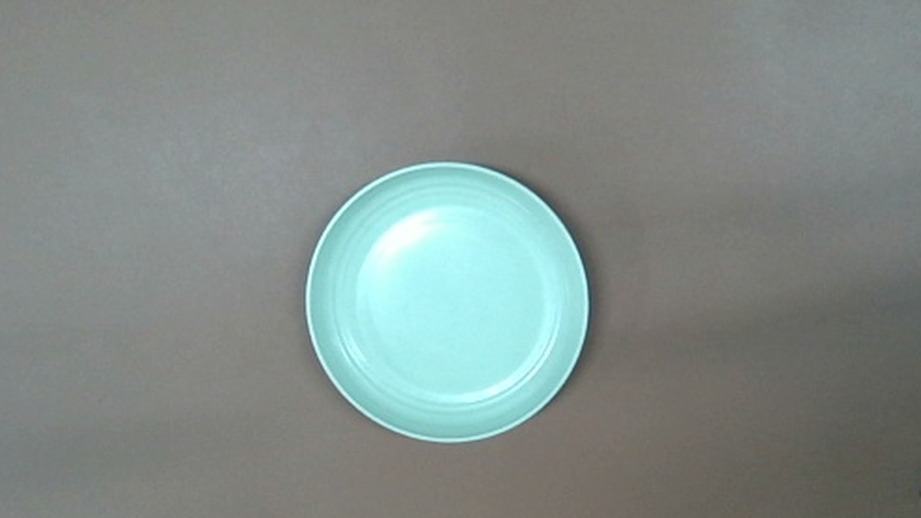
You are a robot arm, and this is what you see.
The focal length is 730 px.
The green plate at 448,302 — how wide is it in reality? Answer: Roughly 0.200 meters
